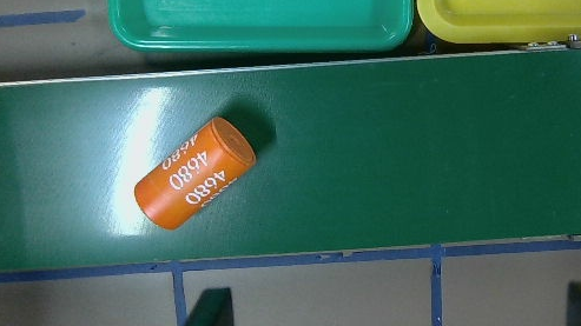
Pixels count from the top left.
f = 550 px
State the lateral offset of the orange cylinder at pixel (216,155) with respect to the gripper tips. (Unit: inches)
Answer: Something like 4.5 inches left.
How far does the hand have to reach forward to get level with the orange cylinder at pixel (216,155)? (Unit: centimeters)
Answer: About 23.8 centimeters.
